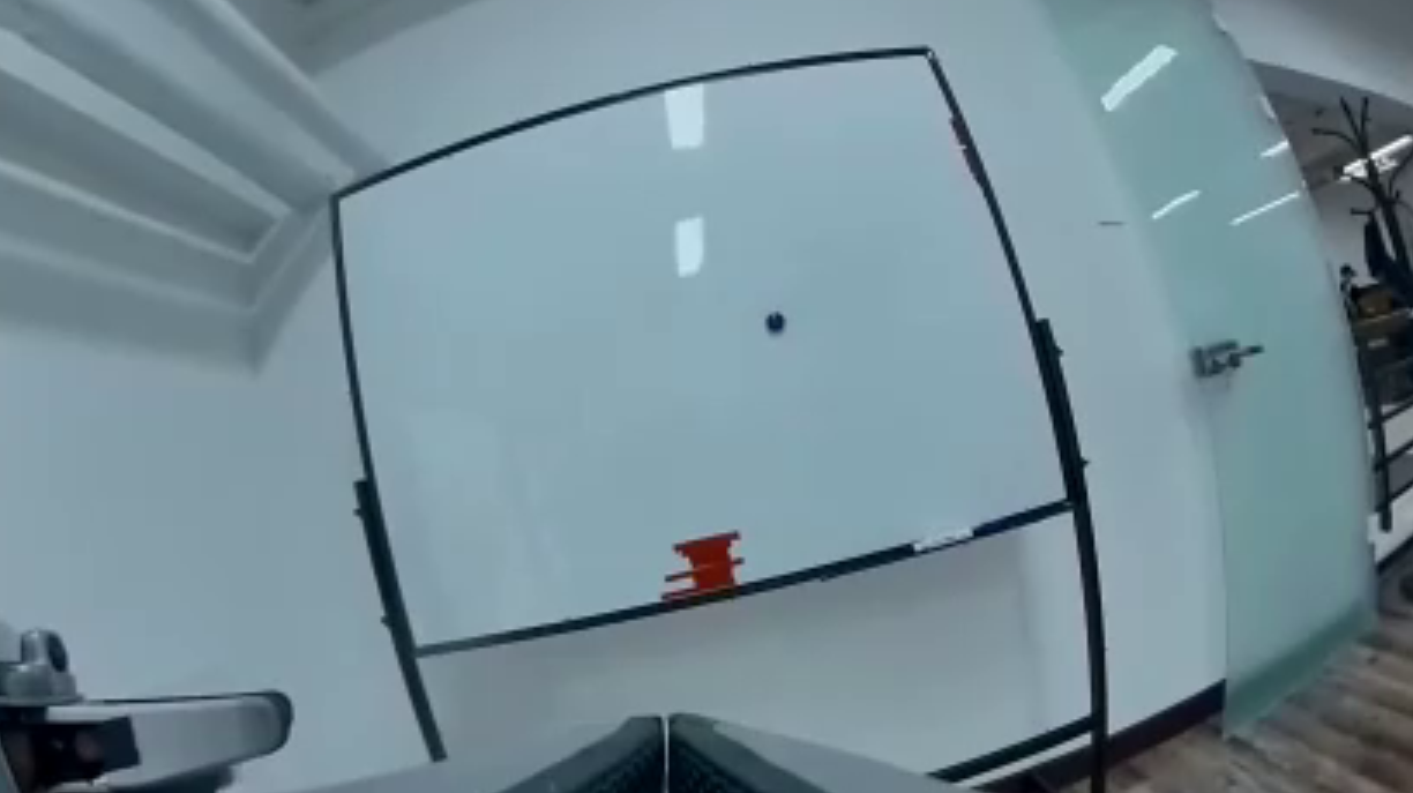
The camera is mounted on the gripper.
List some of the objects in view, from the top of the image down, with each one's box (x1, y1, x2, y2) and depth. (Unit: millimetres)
- whiteboard: [336, 52, 1063, 651], 820 mm
- red plastic object: [661, 533, 745, 603], 817 mm

